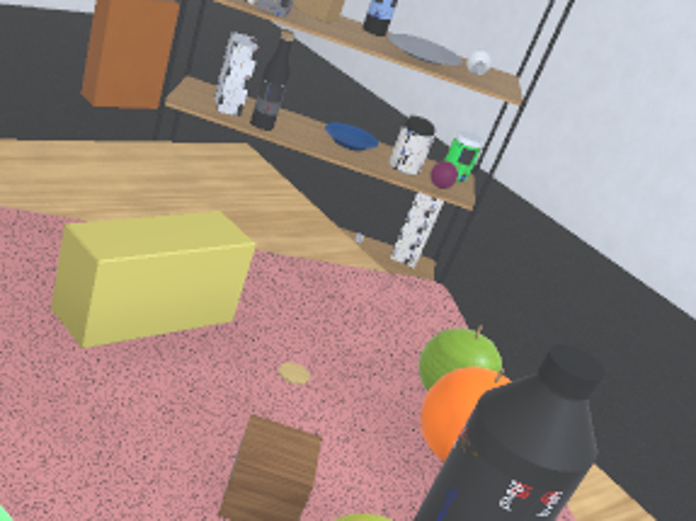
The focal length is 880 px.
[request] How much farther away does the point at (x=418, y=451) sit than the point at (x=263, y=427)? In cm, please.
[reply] Approximately 10.3 centimetres
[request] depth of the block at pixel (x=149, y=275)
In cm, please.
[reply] Approximately 58.1 centimetres
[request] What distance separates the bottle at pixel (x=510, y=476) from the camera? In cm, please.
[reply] Approximately 46.1 centimetres
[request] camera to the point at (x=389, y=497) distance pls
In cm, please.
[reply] Approximately 55.1 centimetres
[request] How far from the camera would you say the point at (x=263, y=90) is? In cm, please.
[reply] Approximately 216.5 centimetres
